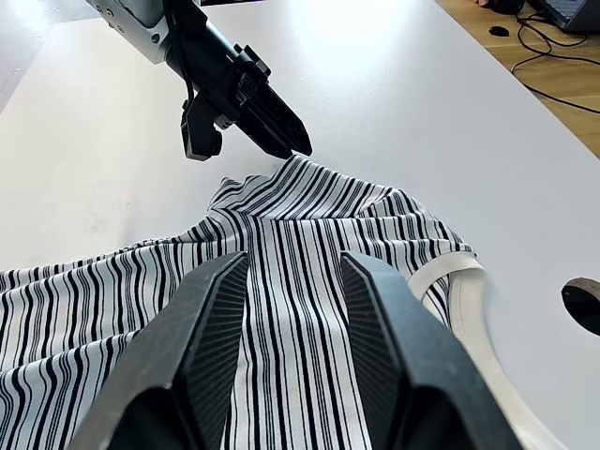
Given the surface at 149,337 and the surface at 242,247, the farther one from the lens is the surface at 242,247.
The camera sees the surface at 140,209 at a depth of 27cm.
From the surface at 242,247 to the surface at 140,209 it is 11cm.
